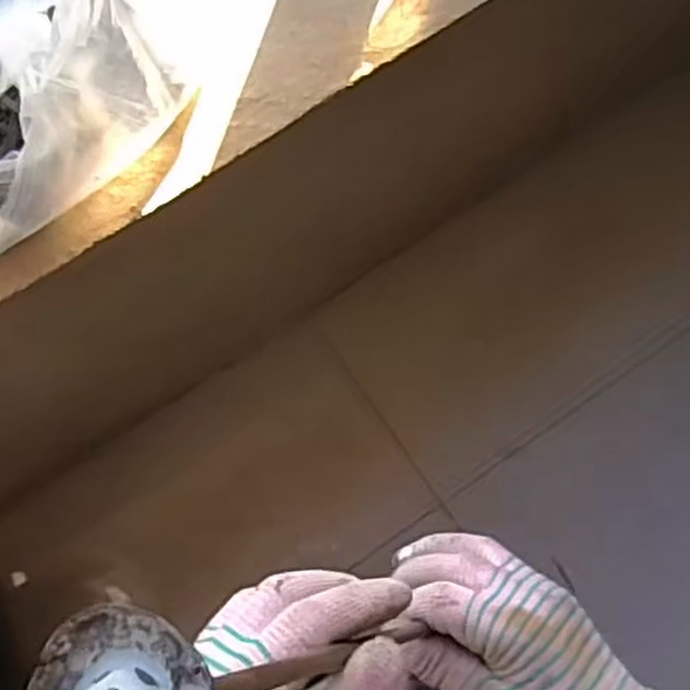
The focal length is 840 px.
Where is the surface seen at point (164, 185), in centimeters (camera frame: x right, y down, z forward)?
(-14.4, -12.5, 65.0)

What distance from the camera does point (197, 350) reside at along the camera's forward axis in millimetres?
1553

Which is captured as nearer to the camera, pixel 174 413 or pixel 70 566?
pixel 70 566

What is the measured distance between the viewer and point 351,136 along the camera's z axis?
1563 millimetres

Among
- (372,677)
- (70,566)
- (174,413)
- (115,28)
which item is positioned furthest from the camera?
(174,413)

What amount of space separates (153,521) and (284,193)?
662mm

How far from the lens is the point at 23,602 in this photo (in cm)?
135.0

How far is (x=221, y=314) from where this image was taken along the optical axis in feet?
5.090

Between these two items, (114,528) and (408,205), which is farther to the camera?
(408,205)

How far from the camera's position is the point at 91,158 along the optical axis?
619mm

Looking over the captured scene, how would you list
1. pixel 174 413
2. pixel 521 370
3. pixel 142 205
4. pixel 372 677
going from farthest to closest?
pixel 521 370 > pixel 174 413 > pixel 142 205 > pixel 372 677

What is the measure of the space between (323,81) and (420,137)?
3.176 ft

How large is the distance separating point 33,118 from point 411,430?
1.169m

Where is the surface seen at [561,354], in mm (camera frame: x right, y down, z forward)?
(449, 22, 1826)

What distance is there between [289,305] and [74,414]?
0.444 m

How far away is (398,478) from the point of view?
5.260 feet

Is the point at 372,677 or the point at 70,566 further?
the point at 70,566

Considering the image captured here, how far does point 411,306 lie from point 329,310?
16.8cm

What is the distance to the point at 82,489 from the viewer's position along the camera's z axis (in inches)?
56.55

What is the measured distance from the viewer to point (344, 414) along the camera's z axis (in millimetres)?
1617

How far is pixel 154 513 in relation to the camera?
5.155ft

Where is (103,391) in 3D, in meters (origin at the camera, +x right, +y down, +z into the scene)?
(-0.424, 0.081, 1.432)

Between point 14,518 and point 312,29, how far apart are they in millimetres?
1014
